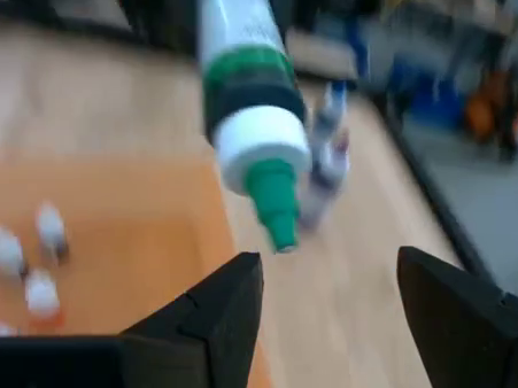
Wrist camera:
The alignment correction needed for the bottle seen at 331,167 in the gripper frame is 0.022 m right and 0.043 m down.
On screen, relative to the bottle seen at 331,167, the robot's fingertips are lower.
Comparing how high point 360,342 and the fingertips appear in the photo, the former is lower.
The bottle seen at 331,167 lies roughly 0.254 m from the fingertips.
